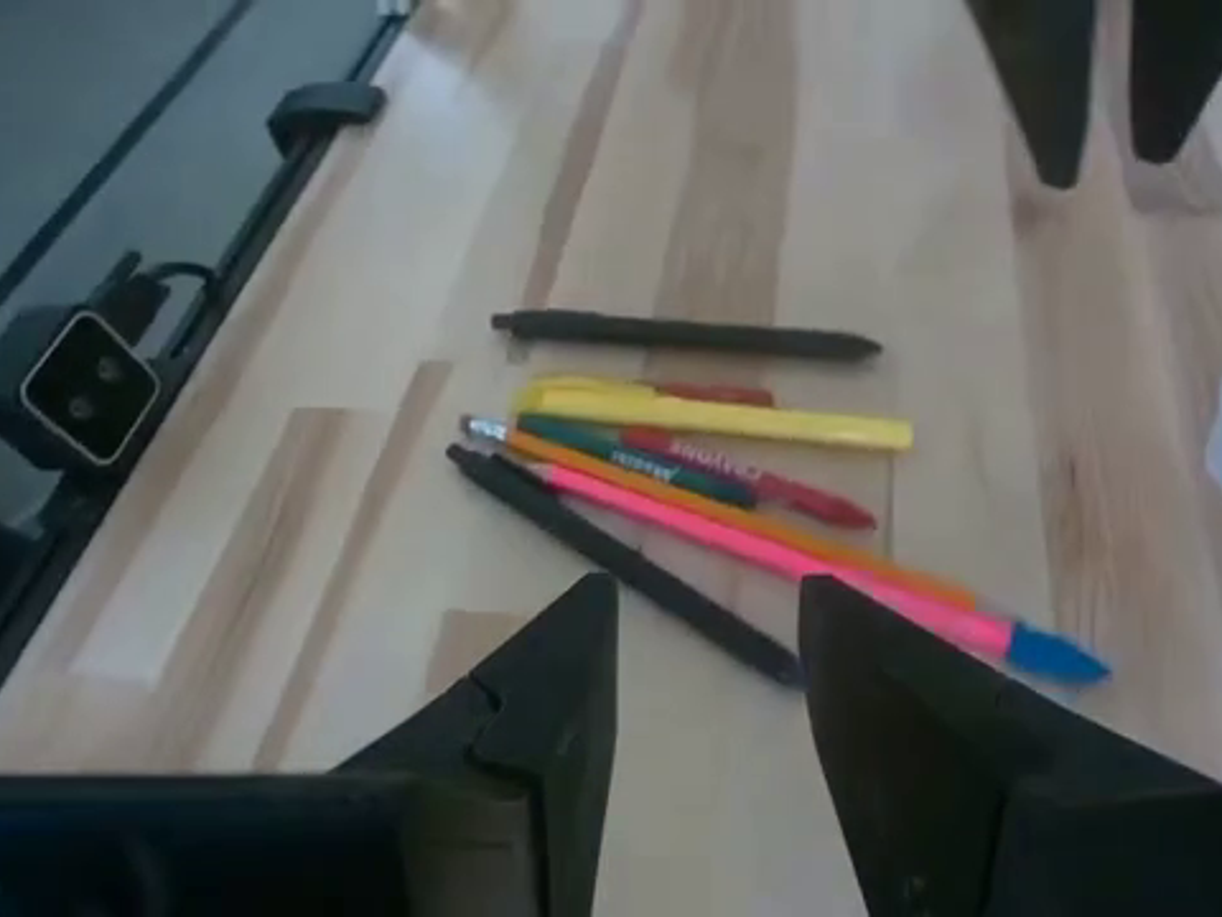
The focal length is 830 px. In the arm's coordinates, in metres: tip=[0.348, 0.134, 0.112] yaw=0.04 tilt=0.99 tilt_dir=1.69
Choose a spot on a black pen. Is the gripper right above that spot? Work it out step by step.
Black pen: pixel (540, 322)
Spot straight below the gripper: (735, 826)
Gap right in the image ≈ -0.061 m
Gap up in the image ≈ 0.182 m
Image right, in the arm's axes = (cos(yaw), sin(yaw)) = (cos(0.04), sin(0.04)) = (0.999, 0.040)
Image up, in the arm's axes = (-sin(yaw), cos(yaw)) = (-0.040, 0.999)
Move = gap right × image right + gap up × image up = -0.061 × (0.999, 0.040) + 0.182 × (-0.040, 0.999) = (-0.068, 0.179) m
Target = tip + move = (0.348, 0.134) + (-0.068, 0.179) = (0.280, 0.313) m
Distance to move = √((-0.068)² + 0.179²) = 0.191 m
Lined up (within 0.02 m)? 0.191 ≥ 0.02, so no
